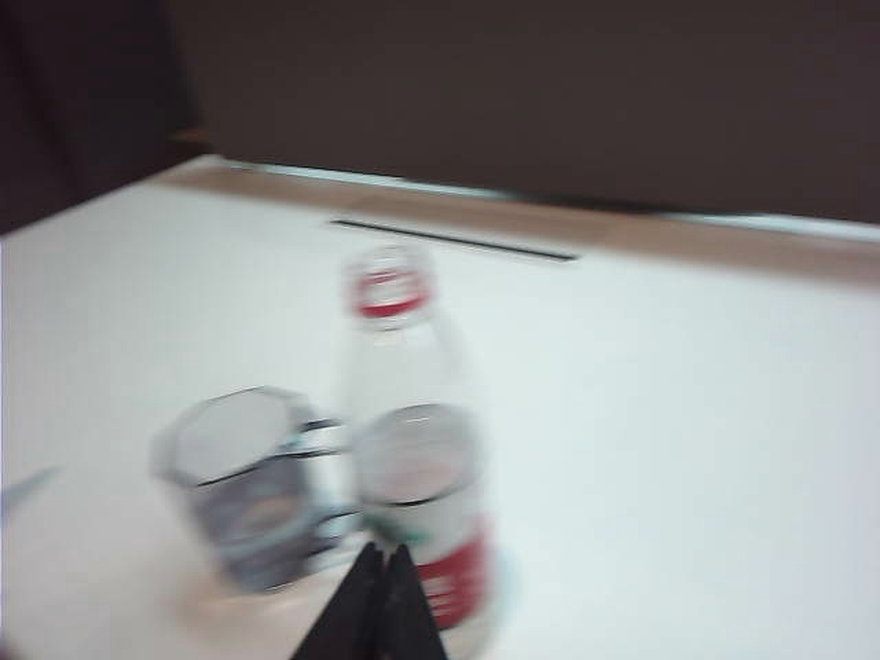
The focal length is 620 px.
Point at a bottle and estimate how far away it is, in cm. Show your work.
Location: (420, 459)
Opposite edges: (355, 462), (479, 444)
Size in pixels = √((479 − 355)² + (462 − 444)²) = 125 px
Actual size ≈ 5.4 cm
Distance from the camera = focal length × actual size / size in pixels = 620 × 5.4 / 125 = 26.8 cm
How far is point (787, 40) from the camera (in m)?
0.60
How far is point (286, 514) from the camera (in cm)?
35.8
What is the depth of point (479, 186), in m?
0.88
